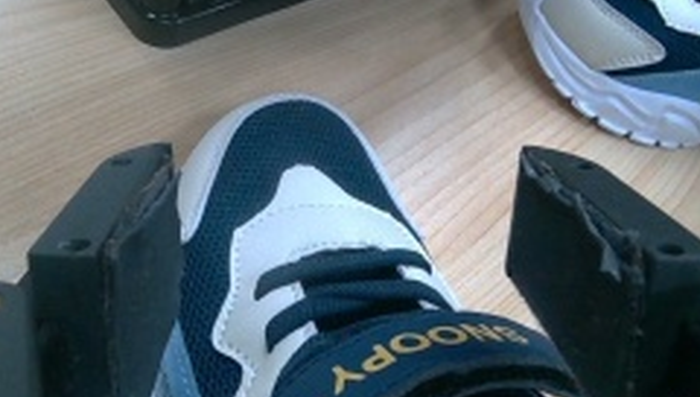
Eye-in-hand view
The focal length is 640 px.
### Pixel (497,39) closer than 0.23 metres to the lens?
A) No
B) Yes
A) No

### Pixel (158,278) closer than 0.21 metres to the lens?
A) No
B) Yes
B) Yes

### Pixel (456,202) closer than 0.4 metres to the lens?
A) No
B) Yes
B) Yes

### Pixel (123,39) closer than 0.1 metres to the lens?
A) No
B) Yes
A) No

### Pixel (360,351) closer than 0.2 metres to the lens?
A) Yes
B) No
A) Yes

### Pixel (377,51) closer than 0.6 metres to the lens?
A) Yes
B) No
A) Yes

